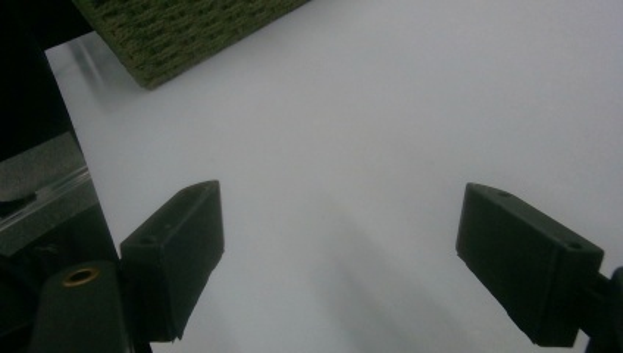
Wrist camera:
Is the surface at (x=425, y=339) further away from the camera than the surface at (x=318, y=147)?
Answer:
No.
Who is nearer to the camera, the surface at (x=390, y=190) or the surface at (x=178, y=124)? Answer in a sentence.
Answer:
Of the surface at (x=178, y=124) and the surface at (x=390, y=190), the one nearer the lens is the surface at (x=390, y=190).
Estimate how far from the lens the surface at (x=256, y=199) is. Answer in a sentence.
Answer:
The estimated depth of the surface at (x=256, y=199) from the camera is 214mm.
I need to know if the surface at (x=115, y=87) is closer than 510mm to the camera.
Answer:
Yes.
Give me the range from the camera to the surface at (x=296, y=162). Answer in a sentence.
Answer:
The distance from the camera to the surface at (x=296, y=162) comes out to 228mm.
